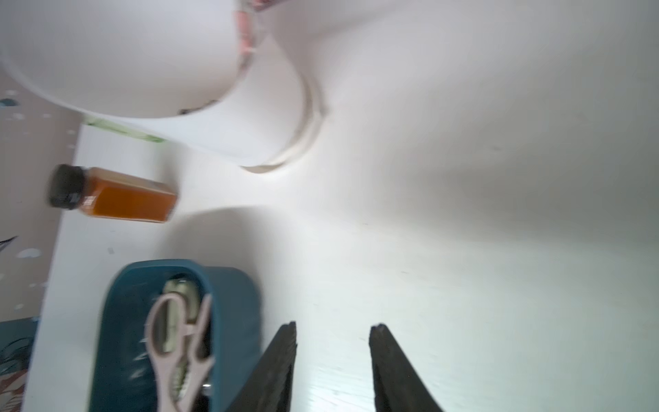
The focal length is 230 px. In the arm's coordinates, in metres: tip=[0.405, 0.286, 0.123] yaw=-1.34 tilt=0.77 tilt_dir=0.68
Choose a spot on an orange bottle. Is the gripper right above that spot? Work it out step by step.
Orange bottle: at (128, 203)
Where the gripper would land: (379, 297)
Gap right in the image ≈ -0.273 m
Gap up in the image ≈ 0.084 m
Image right, in the arm's axes = (cos(yaw), sin(yaw)) = (cos(-1.34), sin(-1.34)) = (0.229, -0.973)
Image up, in the arm's axes = (-sin(yaw), cos(yaw)) = (0.973, 0.229)
Move = gap right * image right + gap up * image up = -0.273 * (0.229, -0.973) + 0.084 * (0.973, 0.229) = (0.019, 0.285) m
New position = tip + move = (0.405, 0.286) + (0.019, 0.285) = (0.424, 0.571) m
Distance to move = sqrt(0.019^2 + 0.285^2) = 0.286 m
Lined up (within 0.02 m)? 0.286 >= 0.02, so no
